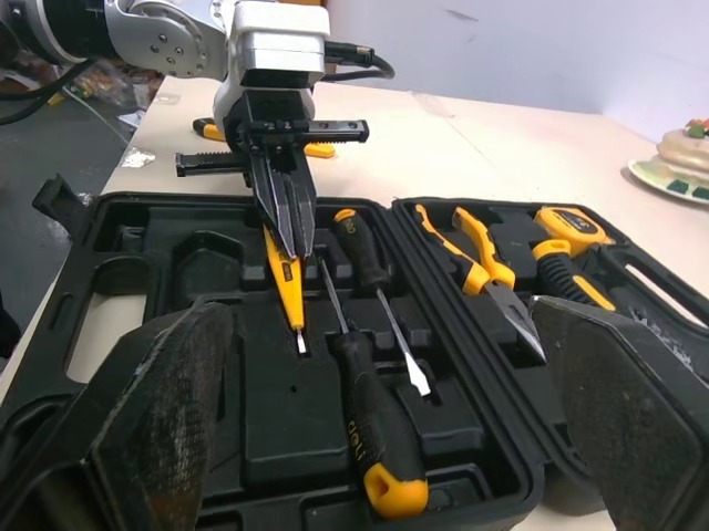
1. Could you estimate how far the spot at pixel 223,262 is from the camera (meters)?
0.266 meters.
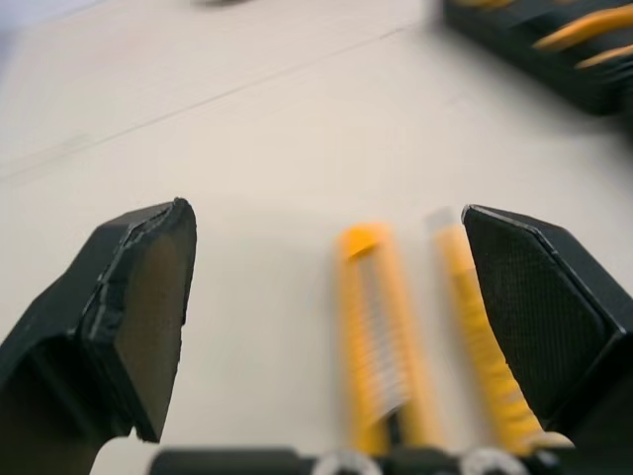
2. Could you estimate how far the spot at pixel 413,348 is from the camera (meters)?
0.173 meters.
